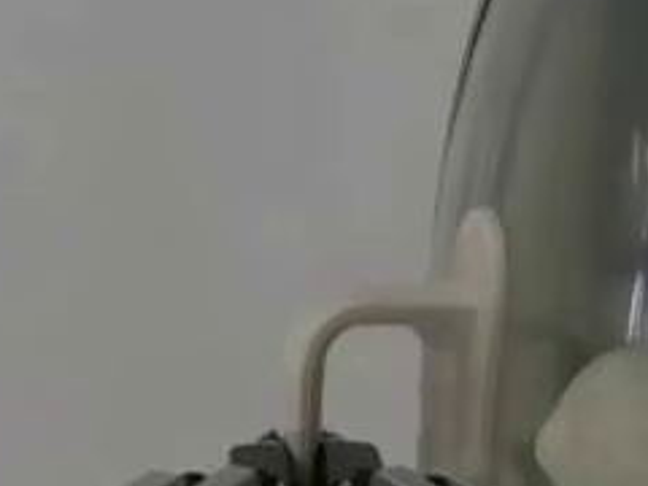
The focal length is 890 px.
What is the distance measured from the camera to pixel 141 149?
42.4 cm

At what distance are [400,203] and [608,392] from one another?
0.194m

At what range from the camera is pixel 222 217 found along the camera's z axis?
44.0 cm

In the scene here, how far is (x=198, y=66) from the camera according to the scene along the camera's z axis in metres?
0.425

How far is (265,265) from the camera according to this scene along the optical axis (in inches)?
17.58

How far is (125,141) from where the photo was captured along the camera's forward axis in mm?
421

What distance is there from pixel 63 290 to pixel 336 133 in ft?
0.507

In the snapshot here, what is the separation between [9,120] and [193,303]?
0.125 meters

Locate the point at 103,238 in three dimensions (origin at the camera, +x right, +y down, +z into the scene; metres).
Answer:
(-0.108, -0.002, 0.426)

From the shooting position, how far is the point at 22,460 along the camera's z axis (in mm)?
429

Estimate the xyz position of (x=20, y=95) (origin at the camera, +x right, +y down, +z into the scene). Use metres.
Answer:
(-0.143, -0.069, 0.407)

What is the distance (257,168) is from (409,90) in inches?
3.34

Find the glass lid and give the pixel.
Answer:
(587,136)

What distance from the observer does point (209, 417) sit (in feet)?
1.472

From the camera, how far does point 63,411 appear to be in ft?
1.415
